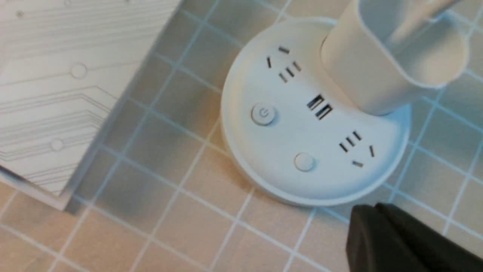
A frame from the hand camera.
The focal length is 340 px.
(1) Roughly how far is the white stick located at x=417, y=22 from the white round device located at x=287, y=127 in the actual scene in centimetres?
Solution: The distance separating the white stick located at x=417, y=22 and the white round device located at x=287, y=127 is roughly 9.4 cm.
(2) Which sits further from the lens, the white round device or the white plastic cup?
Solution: In terms of distance to the camera, between the white plastic cup and the white round device the larger belongs to the white round device.
